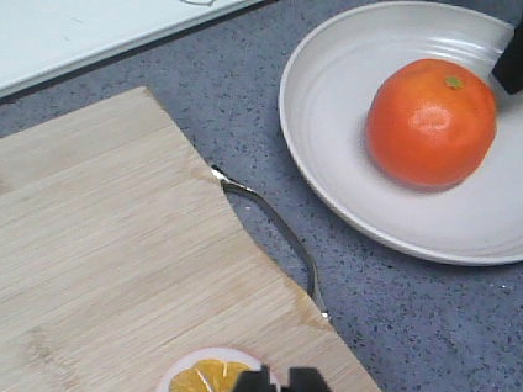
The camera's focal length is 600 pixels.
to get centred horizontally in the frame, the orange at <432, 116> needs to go left.
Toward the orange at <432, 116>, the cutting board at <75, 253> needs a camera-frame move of 17.8cm to the right, 7.2cm up and 2.3cm forward.
